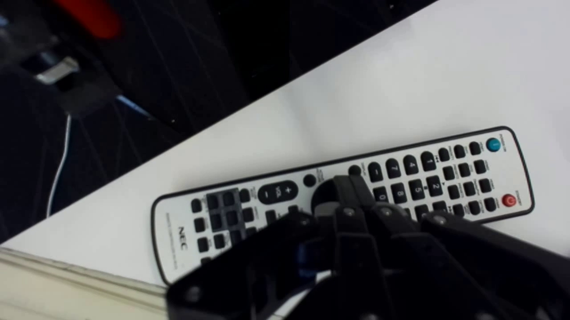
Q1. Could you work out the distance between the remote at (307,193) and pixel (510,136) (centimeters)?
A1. 12.1

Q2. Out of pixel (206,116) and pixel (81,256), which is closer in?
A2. pixel (81,256)

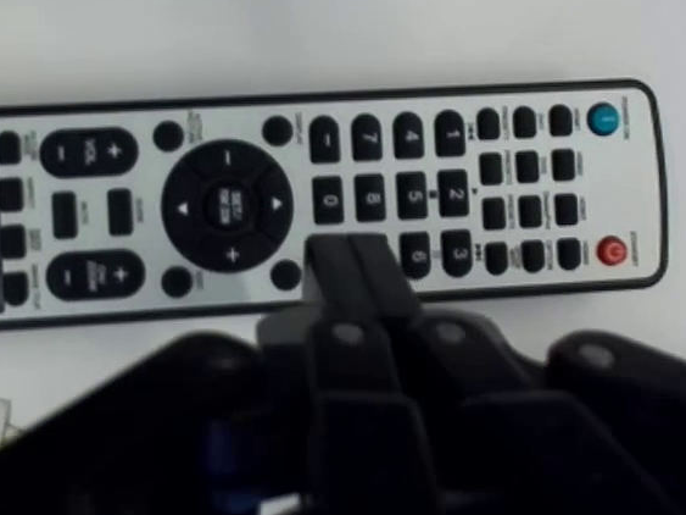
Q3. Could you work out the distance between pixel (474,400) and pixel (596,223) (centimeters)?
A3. 13.1

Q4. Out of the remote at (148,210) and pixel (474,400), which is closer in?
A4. pixel (474,400)

